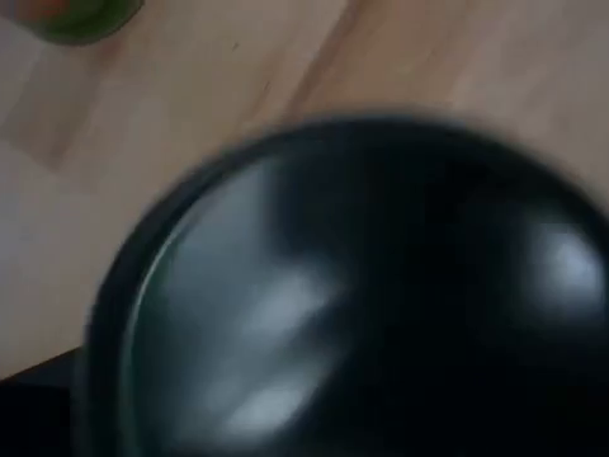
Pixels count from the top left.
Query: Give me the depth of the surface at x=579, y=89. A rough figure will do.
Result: About 13 centimetres
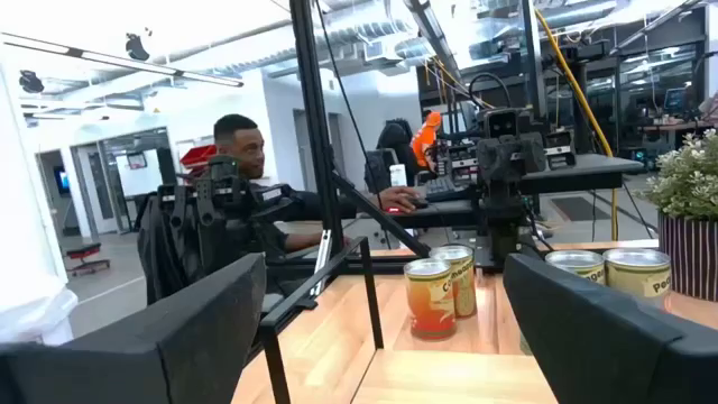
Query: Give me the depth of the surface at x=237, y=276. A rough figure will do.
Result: About 9 centimetres
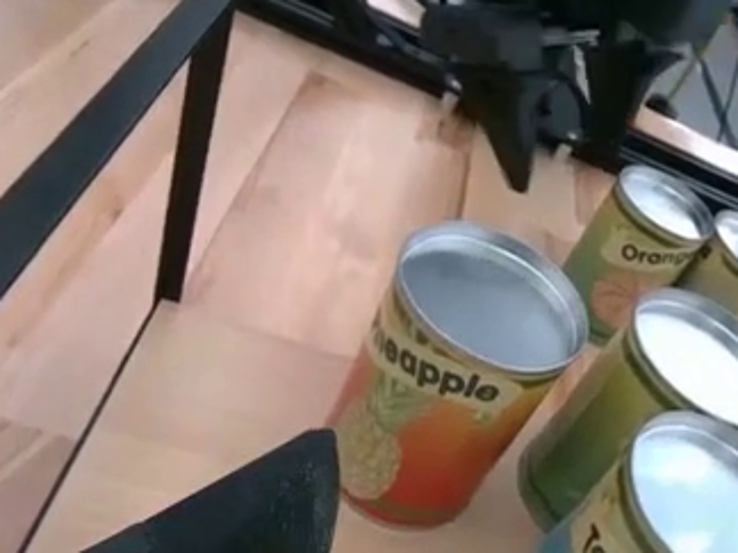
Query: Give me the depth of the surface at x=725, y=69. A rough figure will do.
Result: About 316 centimetres
